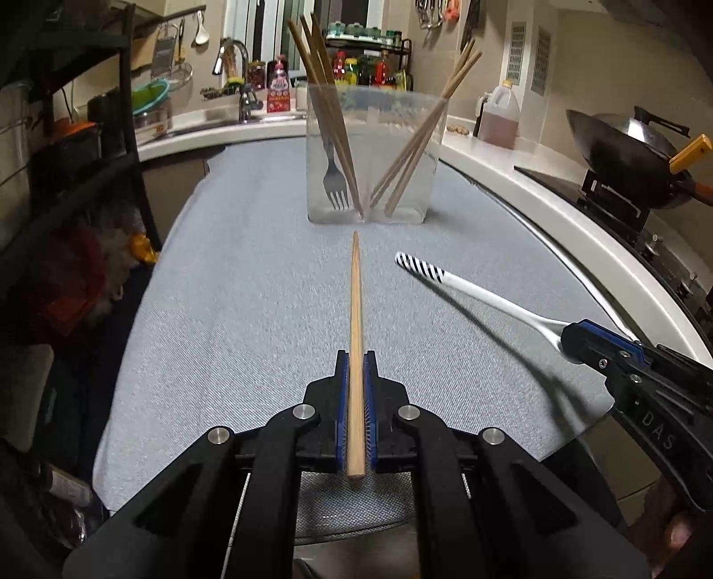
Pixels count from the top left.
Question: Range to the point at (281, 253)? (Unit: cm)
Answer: 25.2 cm

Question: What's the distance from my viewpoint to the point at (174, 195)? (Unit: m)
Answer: 0.670 m

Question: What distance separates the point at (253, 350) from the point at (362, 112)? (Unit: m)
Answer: 0.232 m

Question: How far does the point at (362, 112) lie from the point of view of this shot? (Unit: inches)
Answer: 8.9 in

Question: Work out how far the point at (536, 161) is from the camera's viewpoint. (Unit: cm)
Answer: 66.8 cm

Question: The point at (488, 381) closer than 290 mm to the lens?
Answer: Yes

